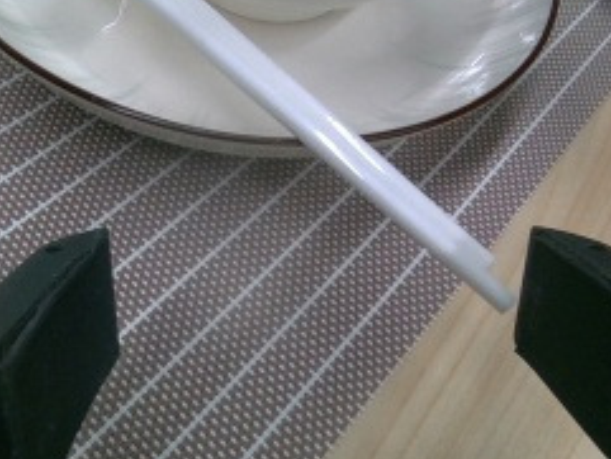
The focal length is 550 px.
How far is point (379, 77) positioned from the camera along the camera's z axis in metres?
0.164

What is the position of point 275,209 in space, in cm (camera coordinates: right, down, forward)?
(-0.8, -0.5, 14.6)

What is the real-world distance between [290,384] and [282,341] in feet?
0.033

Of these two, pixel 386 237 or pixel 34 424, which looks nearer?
pixel 34 424

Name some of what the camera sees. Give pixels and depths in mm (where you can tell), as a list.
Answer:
- white plate (44, 62)
- white chopstick (285, 112): 95 mm

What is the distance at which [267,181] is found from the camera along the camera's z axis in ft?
0.490

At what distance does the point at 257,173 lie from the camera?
15.0 cm

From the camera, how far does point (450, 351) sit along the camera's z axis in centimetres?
13.8

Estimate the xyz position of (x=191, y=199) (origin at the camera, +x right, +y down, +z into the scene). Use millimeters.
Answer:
(-30, -8, 142)

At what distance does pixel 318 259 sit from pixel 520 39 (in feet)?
0.276

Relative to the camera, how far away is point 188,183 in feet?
0.472

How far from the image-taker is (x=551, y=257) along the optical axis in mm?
90

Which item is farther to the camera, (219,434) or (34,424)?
(219,434)

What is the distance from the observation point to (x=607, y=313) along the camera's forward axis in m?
0.079

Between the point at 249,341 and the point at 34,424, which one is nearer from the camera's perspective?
the point at 34,424

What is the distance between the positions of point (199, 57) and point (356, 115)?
0.048 meters

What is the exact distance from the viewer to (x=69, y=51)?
5.58 inches

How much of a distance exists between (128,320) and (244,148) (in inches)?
1.87
